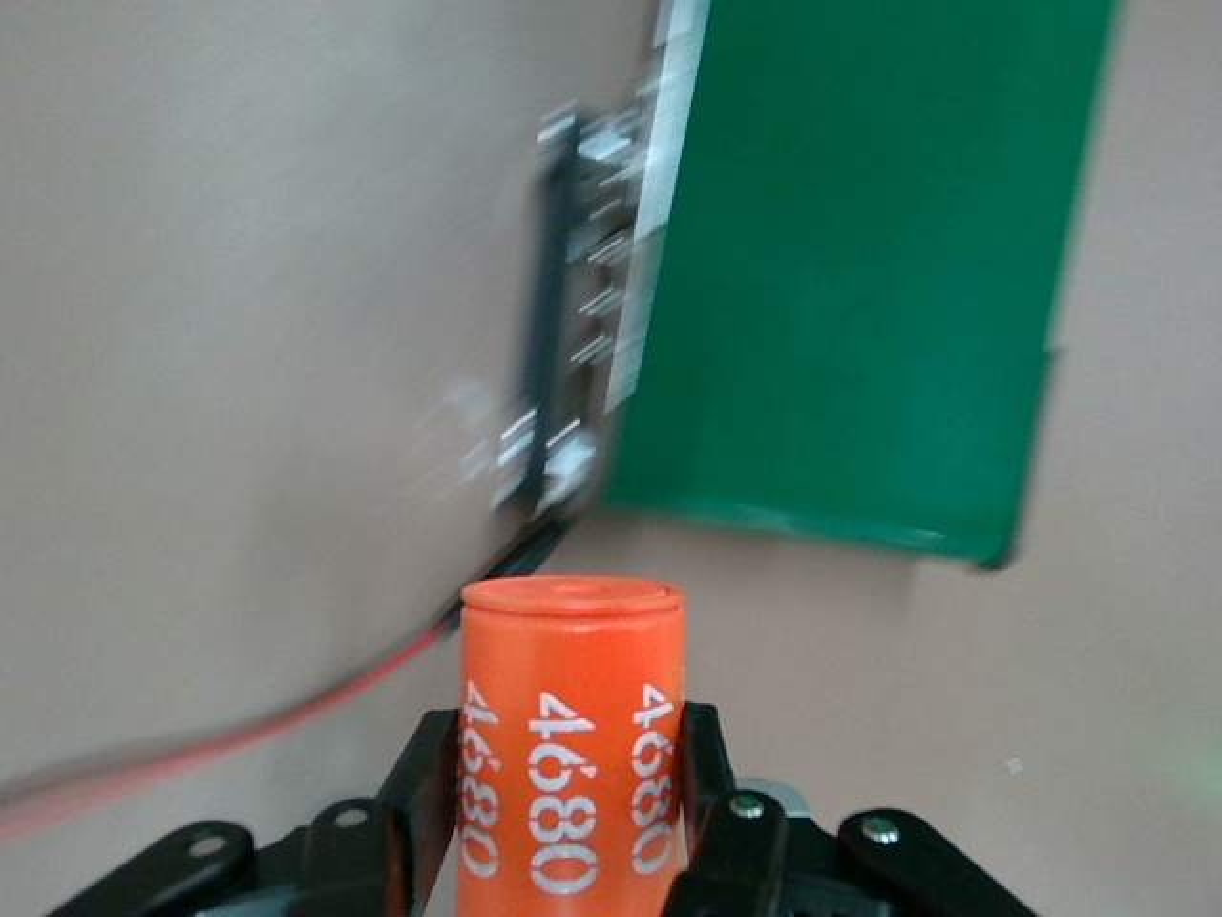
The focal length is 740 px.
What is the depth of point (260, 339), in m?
0.242
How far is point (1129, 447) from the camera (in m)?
0.361
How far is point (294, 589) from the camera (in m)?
0.251
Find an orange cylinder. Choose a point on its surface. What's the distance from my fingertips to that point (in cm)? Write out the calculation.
Where the fingertips would meet: at (570, 746), depth ≈ 16.4 cm
Orange cylinder: at (569, 658), depth ≈ 13.0 cm
Ahead = object depth - fingertip depth = 13.0 - 16.4 = -3.4 cm
Right of the fingertips ≈ 0.2 cm
Down from the fingertips ≈ -2.9 cm
Straight-line distance = √(ahead² + right² + down²) = √((-3.4)² + 0.2² + (-2.9)²) = 4.5 cm
